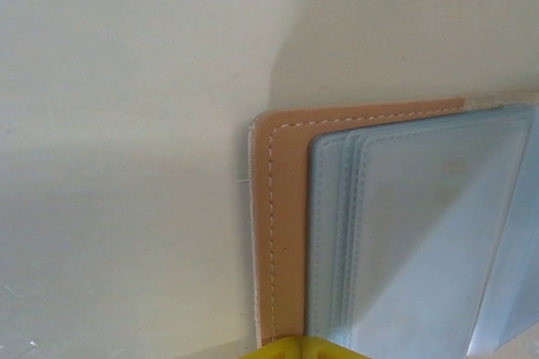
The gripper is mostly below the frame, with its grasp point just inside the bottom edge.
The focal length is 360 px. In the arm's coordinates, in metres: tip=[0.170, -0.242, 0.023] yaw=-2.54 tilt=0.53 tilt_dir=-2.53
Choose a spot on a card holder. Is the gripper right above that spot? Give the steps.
Card holder: pixel (274, 231)
Spot straight below the gripper: (286, 336)
Error right in the picture ≈ -0.005 m
Error up in the picture ≈ 0.037 m
Picture right, in the arm's axes = (cos(yaw), sin(yaw)) = (cos(-2.54), sin(-2.54)) = (-0.824, -0.566)
Picture up, in the arm's axes = (-sin(yaw), cos(yaw)) = (0.566, -0.824)
Move = error right × picture right + error up × picture up = -0.005 × (-0.824, -0.566) + 0.037 × (0.566, -0.824) = (0.025, -0.028) m
New position = tip + move = (0.170, -0.242) + (0.025, -0.028) = (0.195, -0.270) m
Length of the move = √(0.025² + (-0.028)²) = 0.038 m
Lined up (within 0.02 m)? 0.038 ≥ 0.02, so no
